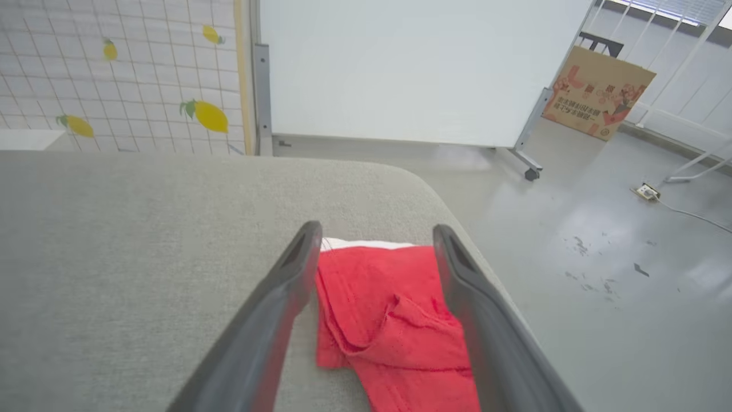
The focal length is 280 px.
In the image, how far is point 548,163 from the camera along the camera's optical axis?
1.499 meters

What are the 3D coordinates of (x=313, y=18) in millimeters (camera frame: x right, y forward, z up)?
(-156, 829, 549)

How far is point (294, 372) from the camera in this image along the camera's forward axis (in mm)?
193

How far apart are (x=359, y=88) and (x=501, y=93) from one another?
1.927 feet

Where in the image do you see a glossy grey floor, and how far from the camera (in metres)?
(600, 258), 0.982 metres

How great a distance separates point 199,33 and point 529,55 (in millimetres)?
1106

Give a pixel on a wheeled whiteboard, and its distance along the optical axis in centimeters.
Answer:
(412,69), 99.6 centimeters

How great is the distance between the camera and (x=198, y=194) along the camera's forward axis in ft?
0.997

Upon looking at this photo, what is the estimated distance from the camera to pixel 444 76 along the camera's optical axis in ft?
3.415

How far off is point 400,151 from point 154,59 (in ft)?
3.154

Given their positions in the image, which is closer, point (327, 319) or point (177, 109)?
point (327, 319)

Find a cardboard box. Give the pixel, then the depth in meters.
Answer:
(597, 91), 1.853 meters

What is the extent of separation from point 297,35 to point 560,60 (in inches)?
39.67

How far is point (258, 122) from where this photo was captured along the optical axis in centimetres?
96.2

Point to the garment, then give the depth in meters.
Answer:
(383, 309), 0.204 meters

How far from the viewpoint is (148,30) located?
2.062 feet

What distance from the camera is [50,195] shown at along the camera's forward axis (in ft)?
0.856

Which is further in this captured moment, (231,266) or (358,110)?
(358,110)

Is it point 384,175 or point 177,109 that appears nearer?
point 384,175

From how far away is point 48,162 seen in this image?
29.9 cm

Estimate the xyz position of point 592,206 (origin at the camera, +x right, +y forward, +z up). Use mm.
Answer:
(1013, 1251, -9)
